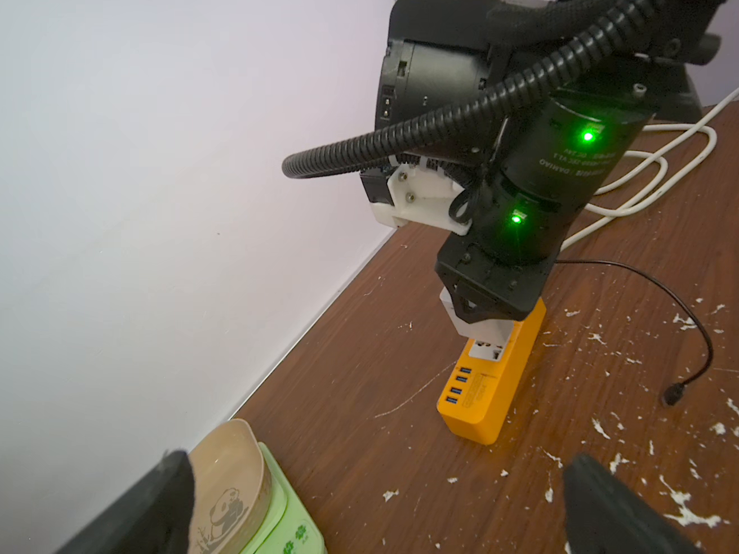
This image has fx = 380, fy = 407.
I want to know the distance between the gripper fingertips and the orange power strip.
about 26.7 cm
